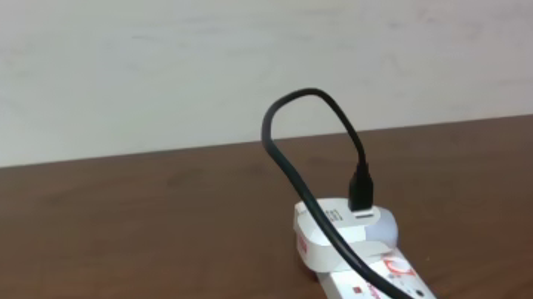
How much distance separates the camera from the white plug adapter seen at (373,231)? About 33.3 centimetres
